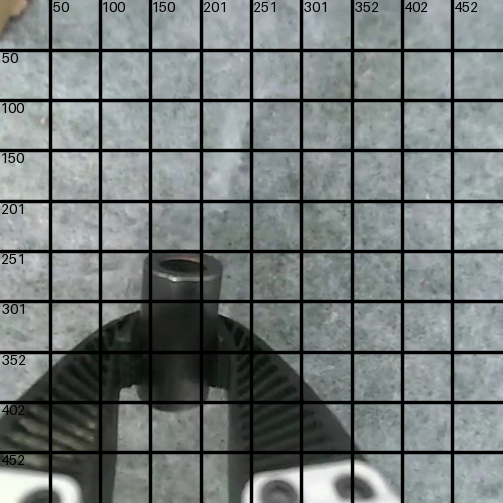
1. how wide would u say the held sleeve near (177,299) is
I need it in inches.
0.8 inches
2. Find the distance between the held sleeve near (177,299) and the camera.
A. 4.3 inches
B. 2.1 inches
A
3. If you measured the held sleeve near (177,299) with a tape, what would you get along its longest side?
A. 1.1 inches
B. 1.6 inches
B
